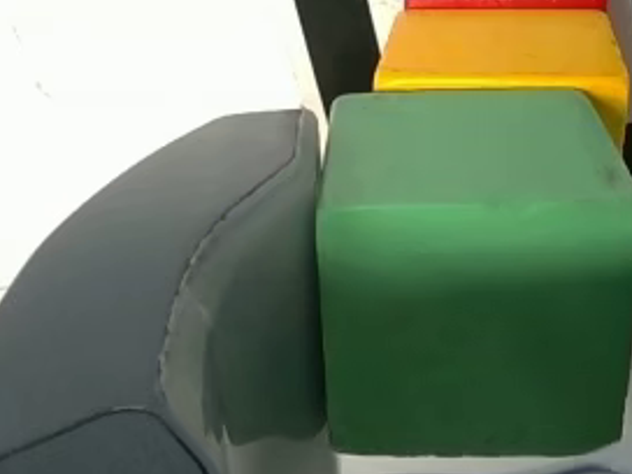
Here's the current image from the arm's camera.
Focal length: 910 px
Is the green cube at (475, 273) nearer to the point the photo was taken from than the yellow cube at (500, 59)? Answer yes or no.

Yes

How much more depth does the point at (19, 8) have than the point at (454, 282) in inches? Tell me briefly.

Around 5.2 inches, I think.

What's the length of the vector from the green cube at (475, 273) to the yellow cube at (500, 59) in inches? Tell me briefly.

Close to 2.3 inches.

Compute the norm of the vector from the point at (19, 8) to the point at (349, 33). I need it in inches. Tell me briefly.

Estimated: 3.5 inches.

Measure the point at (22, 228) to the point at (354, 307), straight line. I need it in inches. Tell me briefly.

Estimated: 7.6 inches.

